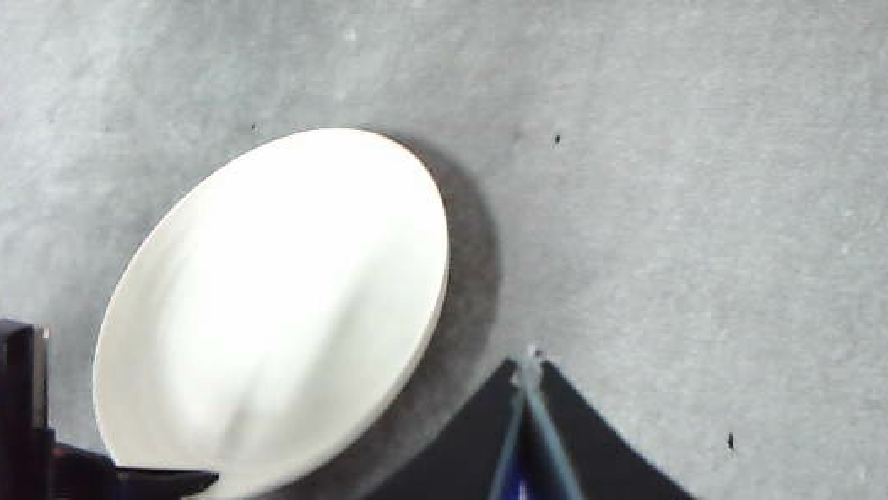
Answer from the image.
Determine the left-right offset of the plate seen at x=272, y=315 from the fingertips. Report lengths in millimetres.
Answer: Left by 146 millimetres.
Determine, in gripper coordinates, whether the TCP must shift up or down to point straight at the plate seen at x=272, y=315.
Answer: Down.
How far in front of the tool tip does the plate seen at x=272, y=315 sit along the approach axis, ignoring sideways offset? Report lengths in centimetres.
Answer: 27.2 centimetres.
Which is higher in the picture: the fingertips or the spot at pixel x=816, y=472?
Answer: The fingertips.
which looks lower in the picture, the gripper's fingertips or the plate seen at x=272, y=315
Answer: The gripper's fingertips.
